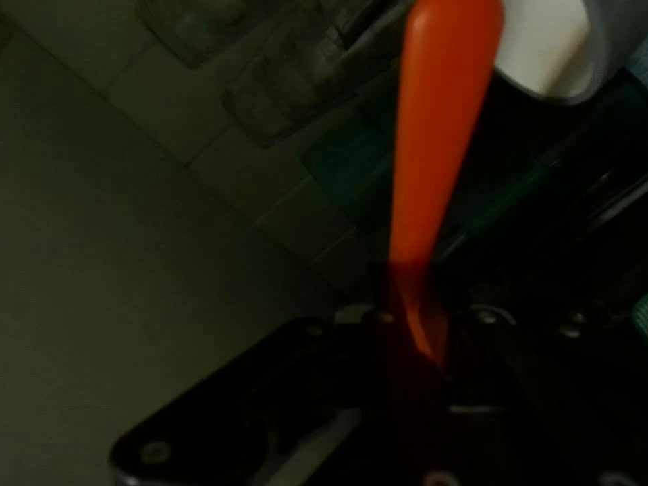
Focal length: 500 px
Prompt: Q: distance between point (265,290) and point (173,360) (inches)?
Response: 6.2 in

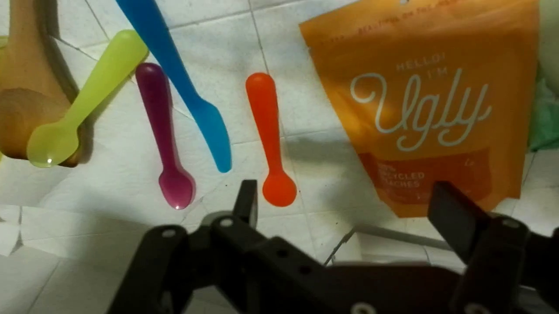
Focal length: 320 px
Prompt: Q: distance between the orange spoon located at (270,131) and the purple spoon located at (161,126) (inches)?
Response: 3.7 in

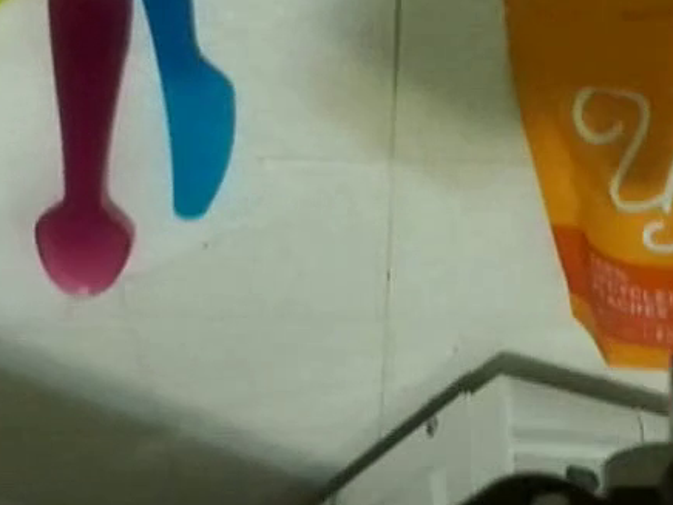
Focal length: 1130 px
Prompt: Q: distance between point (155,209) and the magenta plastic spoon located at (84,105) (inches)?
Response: 2.5 in

